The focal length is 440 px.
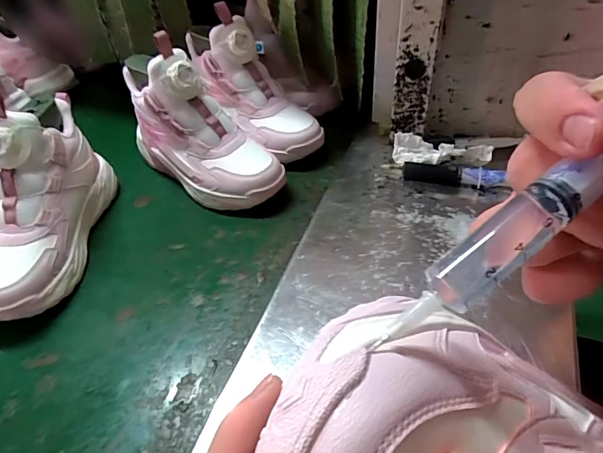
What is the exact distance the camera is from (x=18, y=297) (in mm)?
391

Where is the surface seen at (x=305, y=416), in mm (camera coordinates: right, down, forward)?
(1, 49, 113)

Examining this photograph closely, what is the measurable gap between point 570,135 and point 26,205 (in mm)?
438

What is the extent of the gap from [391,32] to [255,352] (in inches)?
14.44

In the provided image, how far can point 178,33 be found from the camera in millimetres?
617

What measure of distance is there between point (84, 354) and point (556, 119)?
39.7cm

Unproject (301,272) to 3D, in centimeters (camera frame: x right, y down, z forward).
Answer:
(0.0, 4.1, 39.4)

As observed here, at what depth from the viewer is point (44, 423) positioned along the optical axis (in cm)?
34.8

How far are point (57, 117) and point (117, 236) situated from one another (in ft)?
0.46

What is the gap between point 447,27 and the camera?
0.45 m

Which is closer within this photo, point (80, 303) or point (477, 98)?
point (80, 303)

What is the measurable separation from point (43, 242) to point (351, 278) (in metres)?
0.29

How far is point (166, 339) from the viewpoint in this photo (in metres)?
0.39

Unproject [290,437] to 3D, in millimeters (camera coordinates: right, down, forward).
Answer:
(-3, 54, 113)

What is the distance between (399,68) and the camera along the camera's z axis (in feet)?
1.53

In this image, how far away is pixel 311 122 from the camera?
1.778 ft

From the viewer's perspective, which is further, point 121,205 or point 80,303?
point 121,205

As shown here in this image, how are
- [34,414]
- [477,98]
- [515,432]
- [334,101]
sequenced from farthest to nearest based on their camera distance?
1. [334,101]
2. [477,98]
3. [34,414]
4. [515,432]

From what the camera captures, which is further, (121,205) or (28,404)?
(121,205)

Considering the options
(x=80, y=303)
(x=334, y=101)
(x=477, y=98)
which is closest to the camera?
(x=80, y=303)

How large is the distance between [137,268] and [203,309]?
0.10 meters

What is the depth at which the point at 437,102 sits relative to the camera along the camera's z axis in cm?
52.3

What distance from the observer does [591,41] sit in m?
0.42
